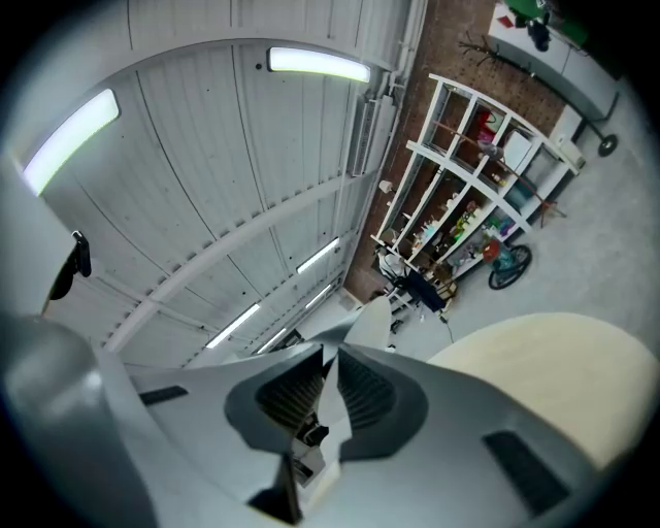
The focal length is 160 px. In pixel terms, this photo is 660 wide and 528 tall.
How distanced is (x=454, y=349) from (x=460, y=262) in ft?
8.465

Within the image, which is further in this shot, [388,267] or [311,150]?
[388,267]

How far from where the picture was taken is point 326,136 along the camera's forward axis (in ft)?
5.759

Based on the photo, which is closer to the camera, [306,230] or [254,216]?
[254,216]

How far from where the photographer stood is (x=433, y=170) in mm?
1920

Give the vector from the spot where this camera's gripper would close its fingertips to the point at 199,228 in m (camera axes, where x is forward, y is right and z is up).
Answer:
(1.231, -1.460, 0.479)

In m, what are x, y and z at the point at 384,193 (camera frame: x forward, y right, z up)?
(3.139, 1.086, 1.640)

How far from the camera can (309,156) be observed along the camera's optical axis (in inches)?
71.75

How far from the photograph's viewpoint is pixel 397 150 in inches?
91.00

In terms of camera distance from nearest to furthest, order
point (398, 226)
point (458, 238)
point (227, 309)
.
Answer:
point (458, 238)
point (227, 309)
point (398, 226)

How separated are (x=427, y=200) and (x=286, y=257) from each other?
9.245 ft

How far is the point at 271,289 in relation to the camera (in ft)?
11.104

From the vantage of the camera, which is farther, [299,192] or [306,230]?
[306,230]

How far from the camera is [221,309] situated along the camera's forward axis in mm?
2396

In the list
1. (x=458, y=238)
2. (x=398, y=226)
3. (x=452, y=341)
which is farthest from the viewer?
(x=398, y=226)

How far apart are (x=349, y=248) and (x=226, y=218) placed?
13.091 ft

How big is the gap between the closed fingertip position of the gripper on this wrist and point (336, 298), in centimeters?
540.5

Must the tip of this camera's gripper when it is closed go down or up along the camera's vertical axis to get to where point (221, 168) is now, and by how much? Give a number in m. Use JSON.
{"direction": "up", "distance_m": 1.005}

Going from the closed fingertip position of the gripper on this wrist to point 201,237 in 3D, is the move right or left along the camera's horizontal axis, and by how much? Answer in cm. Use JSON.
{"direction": "left", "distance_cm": 150.0}

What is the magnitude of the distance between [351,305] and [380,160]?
4285 millimetres

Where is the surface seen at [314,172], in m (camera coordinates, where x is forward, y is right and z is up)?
(2.091, -0.312, 1.420)

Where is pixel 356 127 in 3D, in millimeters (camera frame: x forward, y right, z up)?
(1784, 311, 2041)

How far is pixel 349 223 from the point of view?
4.177 meters

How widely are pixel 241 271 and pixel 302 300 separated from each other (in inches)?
118.30

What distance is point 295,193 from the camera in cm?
212.0

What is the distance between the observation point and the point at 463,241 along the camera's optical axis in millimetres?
2379

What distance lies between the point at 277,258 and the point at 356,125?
2.584 m
